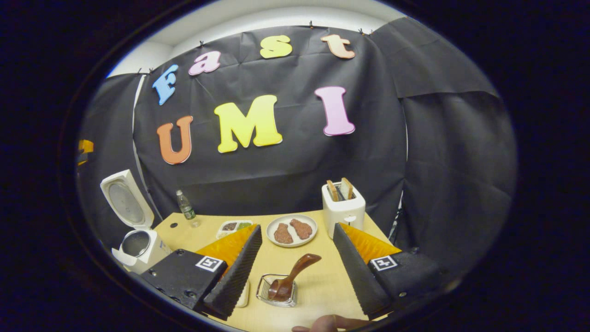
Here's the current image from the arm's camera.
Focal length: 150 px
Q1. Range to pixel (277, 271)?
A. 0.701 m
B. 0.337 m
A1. B

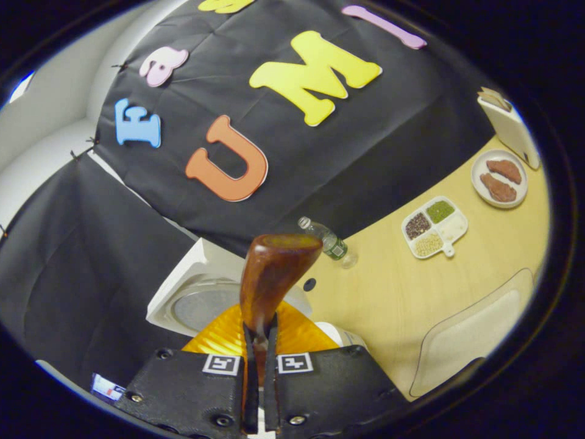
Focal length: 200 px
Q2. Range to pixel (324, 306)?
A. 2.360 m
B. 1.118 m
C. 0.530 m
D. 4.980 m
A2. C

